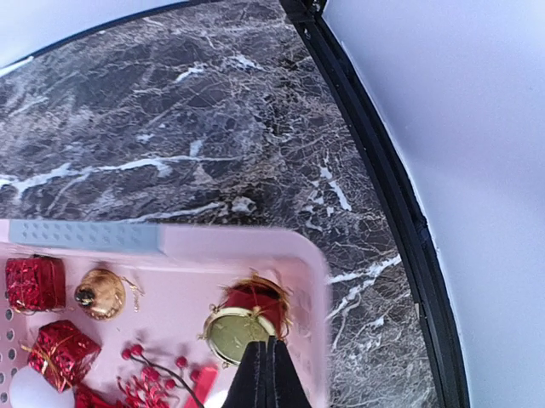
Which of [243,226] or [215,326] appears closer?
[215,326]

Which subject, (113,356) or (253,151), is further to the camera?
(253,151)

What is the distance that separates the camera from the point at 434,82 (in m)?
0.21

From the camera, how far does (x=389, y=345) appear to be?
19.5cm

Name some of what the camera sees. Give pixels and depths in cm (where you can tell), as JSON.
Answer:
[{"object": "gold bell", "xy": [100, 294], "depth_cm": 15.5}, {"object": "pink basket", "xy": [238, 245]}]

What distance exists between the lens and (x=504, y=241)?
0.588ft

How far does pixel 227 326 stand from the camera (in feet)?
0.38

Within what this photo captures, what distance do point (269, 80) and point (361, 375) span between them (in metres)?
0.25

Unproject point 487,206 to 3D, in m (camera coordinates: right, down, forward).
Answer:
(0.182, 0.001, 0.191)

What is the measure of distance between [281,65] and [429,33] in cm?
13.6

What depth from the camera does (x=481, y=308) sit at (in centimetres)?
21.4

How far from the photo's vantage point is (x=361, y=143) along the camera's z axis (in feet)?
0.79

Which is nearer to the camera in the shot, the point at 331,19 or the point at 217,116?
the point at 217,116

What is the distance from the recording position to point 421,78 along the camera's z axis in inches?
8.70

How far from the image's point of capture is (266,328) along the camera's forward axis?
116 millimetres

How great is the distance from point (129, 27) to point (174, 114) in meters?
0.12

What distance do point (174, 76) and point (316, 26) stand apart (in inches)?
7.05

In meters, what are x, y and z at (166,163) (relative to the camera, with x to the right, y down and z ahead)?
(-0.072, -0.030, 0.205)
